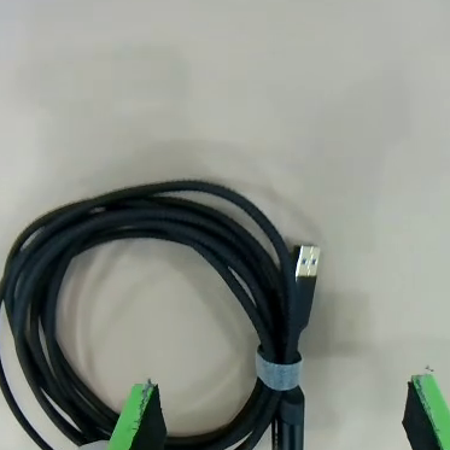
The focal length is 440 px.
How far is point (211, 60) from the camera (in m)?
0.159
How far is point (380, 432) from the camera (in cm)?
20.2
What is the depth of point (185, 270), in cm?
18.0
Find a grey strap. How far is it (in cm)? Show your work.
Pixel: (281, 378)
Endpoints: (256, 369), (298, 376)
Apparent span = √((298 - 256)² + (376 - 369)²) = 43 px
Physical span ≈ 1.7 cm
Depth = focal length · physical span / apparent span = 440 · 1.7 / 43 = 17.4 cm
